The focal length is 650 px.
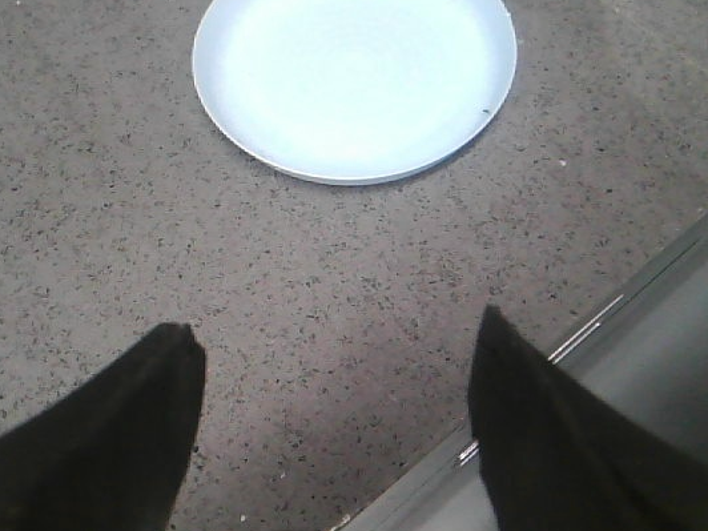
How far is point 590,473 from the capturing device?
0.265ft

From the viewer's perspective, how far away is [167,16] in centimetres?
40.6

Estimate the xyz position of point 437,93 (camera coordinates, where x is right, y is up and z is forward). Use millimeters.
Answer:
(47, 97, 366)

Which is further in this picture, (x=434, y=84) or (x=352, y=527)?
(x=434, y=84)

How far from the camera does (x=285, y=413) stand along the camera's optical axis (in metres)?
0.296

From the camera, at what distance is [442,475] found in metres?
0.283

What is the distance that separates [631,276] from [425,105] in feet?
0.457

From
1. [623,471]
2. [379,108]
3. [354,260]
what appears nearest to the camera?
[623,471]

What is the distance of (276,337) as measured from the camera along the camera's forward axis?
31.2 centimetres

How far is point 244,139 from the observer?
344 mm

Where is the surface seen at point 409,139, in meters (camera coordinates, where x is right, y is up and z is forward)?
(0.030, 0.069, 0.353)

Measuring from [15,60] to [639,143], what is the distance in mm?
369

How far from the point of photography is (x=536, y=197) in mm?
340

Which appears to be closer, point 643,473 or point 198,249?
point 643,473

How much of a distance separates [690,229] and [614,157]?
0.052 m

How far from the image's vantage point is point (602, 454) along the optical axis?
3.13 inches

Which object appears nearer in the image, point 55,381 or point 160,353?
point 160,353

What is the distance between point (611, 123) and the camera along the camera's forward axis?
14.11 inches

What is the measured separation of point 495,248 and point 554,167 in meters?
0.059

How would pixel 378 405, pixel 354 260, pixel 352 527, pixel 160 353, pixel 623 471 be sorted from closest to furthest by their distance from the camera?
pixel 623 471
pixel 160 353
pixel 352 527
pixel 378 405
pixel 354 260

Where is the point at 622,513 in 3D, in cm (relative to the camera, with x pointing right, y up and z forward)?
(2.9, -2.7, 7.4)

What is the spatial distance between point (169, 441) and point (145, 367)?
1.4 cm

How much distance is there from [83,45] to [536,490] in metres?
0.397
